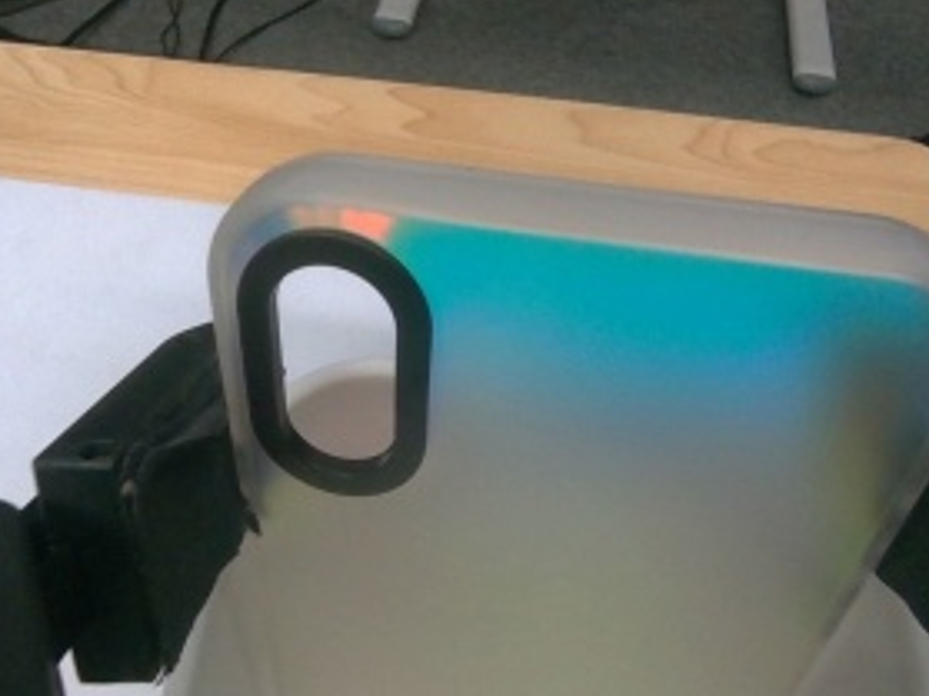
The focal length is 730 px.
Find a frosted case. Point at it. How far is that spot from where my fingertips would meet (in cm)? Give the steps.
Where the fingertips would meet: pixel (521, 364), depth ≈ 11.2 cm
Frosted case: pixel (624, 474), depth ≈ 7.2 cm
Ahead = object depth − fingertip depth = 7.2 − 11.2 = -4.0 cm
Right of the fingertips ≈ 0.7 cm
Down from the fingertips ≈ 0.9 cm
Distance = √(ahead² + right² + down²) = √((-4.0)² + 0.7² + 0.9²) = 4.2 cm
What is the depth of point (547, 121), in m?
0.32
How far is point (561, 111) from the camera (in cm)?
31.9
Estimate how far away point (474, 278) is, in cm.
6.3
